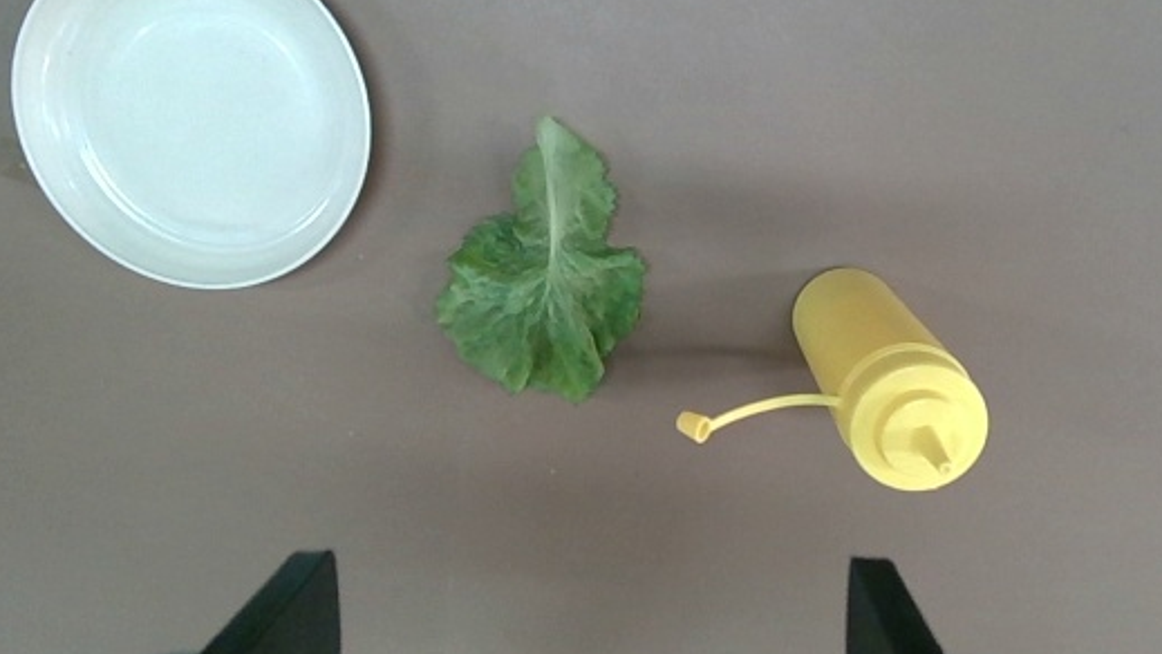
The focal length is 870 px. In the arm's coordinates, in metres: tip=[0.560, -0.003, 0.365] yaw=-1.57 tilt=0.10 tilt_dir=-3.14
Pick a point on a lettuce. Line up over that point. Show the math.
Lettuce: pixel (536, 303)
Spot straight below the gripper: (634, 229)
Gap right in the image ≈ -0.059 m
Gap up in the image ≈ -0.041 m
Image right, in the arm's axes = (cos(yaw), sin(yaw)) = (cos(-1.57), sin(-1.57)) = (0.001, -1.000)
Image up, in the arm's axes = (-sin(yaw), cos(yaw)) = (1.000, 0.001)
Move = gap right × image right + gap up × image up = -0.059 × (0.001, -1.000) + (-0.041) × (1.000, 0.001) = (-0.041, 0.059) m
New position = tip + move = (0.560, -0.003) + (-0.041, 0.059) = (0.519, 0.056) m
Length of the move = √((-0.041)² + 0.059²) = 0.072 m
Lined up before the move (within 0.02 m)? 0.072 ≥ 0.02, so no
